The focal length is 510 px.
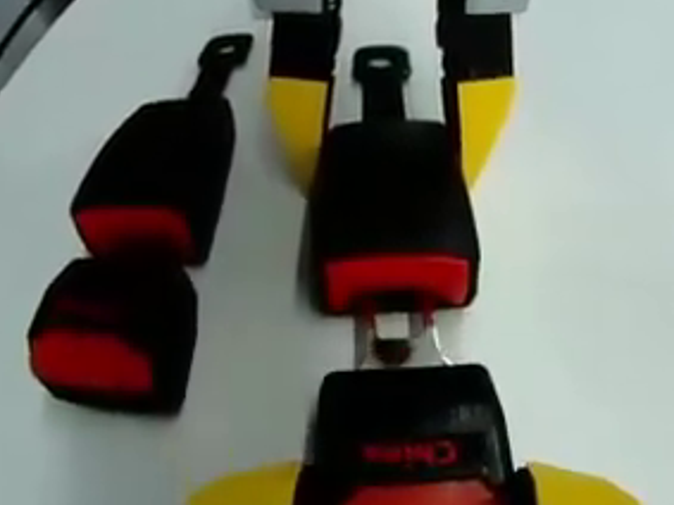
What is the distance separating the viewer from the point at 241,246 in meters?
0.188

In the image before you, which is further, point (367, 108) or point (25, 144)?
point (25, 144)

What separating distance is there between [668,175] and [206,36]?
0.265 m

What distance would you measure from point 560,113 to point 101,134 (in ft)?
0.756

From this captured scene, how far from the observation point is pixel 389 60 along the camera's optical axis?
0.234m

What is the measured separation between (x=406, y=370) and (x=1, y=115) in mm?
284

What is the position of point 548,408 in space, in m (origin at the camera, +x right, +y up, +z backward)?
(0.065, -0.050, -0.144)

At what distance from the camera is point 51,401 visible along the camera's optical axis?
0.508ft

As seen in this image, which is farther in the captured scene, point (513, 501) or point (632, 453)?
point (632, 453)

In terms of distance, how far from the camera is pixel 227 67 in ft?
0.815

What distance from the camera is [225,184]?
200 mm

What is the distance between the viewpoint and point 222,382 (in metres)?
0.158

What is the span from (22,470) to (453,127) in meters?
0.199

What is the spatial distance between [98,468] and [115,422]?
0.017m

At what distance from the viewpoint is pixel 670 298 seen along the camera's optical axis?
161 mm

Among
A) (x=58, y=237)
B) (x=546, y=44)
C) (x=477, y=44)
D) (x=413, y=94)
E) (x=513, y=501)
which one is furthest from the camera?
(x=546, y=44)

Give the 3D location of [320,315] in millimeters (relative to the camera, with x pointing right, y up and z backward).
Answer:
(-6, -21, -170)

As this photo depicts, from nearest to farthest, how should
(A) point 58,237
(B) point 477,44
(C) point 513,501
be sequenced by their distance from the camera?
(C) point 513,501 → (B) point 477,44 → (A) point 58,237

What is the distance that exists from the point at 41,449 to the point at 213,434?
0.066m

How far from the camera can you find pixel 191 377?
0.521 feet

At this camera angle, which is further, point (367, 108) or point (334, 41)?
point (367, 108)

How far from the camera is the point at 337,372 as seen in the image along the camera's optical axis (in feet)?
0.432

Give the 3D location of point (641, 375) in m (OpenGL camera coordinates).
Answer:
(0.102, -0.044, -0.146)
